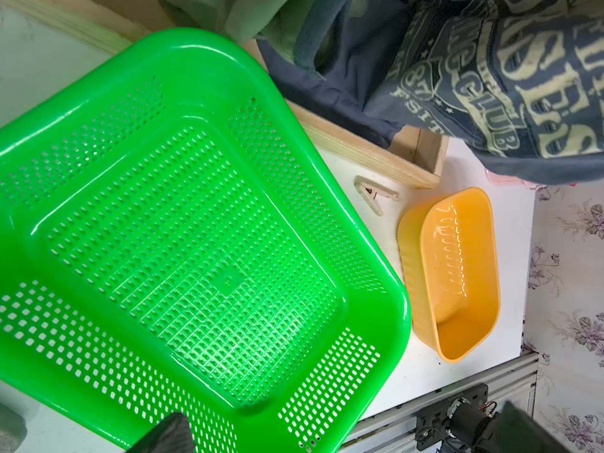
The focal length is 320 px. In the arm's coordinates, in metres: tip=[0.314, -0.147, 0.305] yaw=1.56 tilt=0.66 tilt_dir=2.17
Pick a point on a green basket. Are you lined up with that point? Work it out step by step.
Green basket: pixel (140, 255)
Going straight down, the gripper lands at: (199, 271)
Offset right in the image ~ -0.052 m
Offset up in the image ~ 0.020 m
Image right, in the arm's axes = (cos(yaw), sin(yaw)) = (cos(1.56), sin(1.56)) = (0.011, 1.000)
Image up, in the arm's axes = (-sin(yaw), cos(yaw)) = (-1.000, 0.011)
Move = offset right * image right + offset up * image up = -0.052 * (0.011, 1.000) + 0.020 * (-1.000, 0.011) = (-0.021, -0.052) m
Target = tip + move = (0.314, -0.147) + (-0.021, -0.052) = (0.293, -0.199) m
Distance to move = sqrt((-0.021)**2 + (-0.052)**2) = 0.056 m
Lined up (within 0.02 m)? 0.056 >= 0.02, so no
